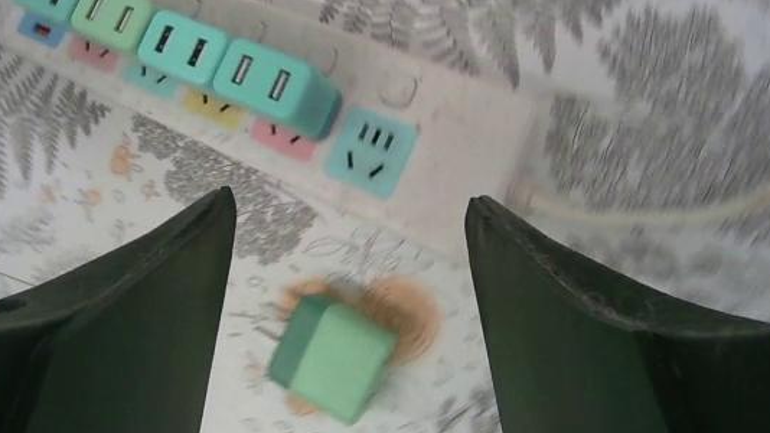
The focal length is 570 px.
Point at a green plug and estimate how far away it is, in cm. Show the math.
Pixel: (332, 355)
Opposite edges: (287, 330), (379, 383)
Apparent span = sqrt((379 - 287)^2 + (383 - 330)^2) = 106 px
True span ≈ 4.6 cm
Distance from the camera = focal length * true span / apparent span = 570 * 4.6 / 106 = 24.7 cm
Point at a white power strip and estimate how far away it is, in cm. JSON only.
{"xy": [473, 124], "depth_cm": 24.6}
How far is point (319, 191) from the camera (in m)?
0.258
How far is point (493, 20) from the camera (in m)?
0.286
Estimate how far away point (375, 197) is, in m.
0.251
